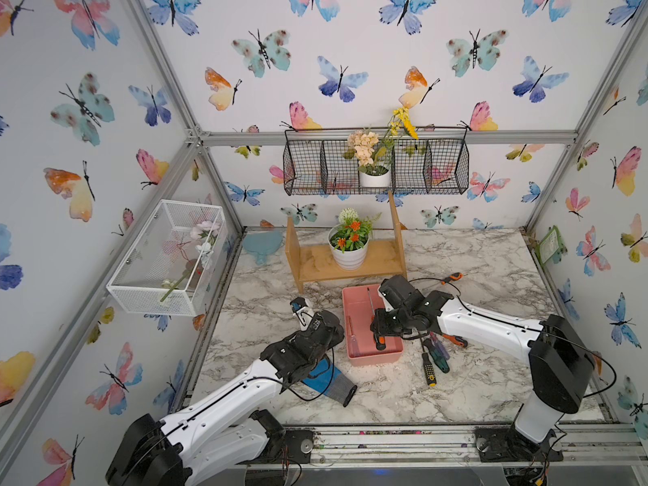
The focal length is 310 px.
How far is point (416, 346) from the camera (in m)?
0.93
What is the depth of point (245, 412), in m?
0.51
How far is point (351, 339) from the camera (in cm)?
92.4
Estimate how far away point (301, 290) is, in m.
1.03
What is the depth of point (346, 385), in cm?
82.1
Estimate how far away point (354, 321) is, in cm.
97.2
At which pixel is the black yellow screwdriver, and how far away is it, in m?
(431, 374), 0.847 m
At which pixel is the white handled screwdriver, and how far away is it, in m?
(354, 349), 0.906 m
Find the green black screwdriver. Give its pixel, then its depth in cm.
(437, 358), 87.0 cm
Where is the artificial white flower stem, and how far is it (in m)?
(205, 229), 0.769 m
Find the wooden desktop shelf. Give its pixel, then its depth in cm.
(384, 258), 104.9 cm
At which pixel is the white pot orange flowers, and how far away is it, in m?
(348, 239), 0.901 m
